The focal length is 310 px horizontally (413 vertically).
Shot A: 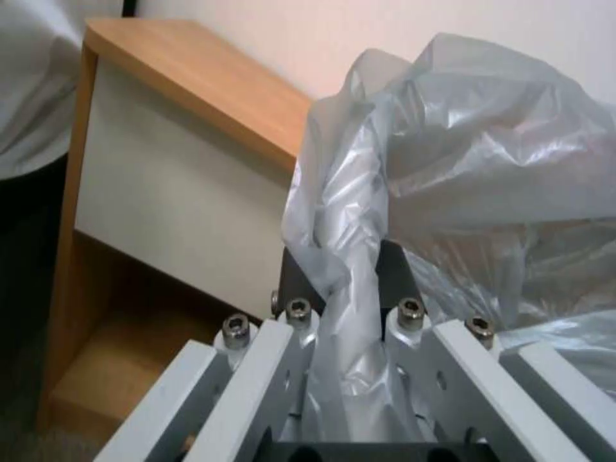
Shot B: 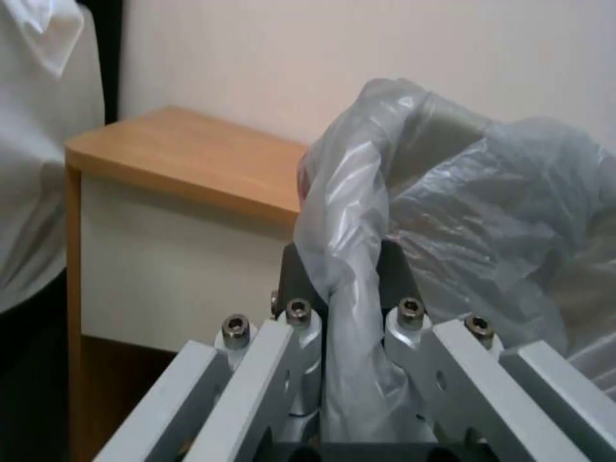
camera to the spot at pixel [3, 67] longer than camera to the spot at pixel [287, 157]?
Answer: no
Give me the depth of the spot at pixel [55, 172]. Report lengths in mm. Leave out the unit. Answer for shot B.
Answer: 369
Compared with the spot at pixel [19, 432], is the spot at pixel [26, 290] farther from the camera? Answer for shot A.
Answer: yes
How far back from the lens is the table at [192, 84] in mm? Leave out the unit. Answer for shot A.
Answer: 287
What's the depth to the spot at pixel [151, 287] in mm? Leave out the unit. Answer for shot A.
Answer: 619
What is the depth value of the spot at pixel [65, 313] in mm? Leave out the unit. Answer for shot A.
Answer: 378
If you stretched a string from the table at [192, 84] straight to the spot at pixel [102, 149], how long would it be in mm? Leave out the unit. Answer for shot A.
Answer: 104
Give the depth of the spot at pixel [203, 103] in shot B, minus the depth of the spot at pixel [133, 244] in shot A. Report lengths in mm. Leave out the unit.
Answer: 264
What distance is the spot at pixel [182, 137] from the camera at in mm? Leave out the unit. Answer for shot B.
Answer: 416
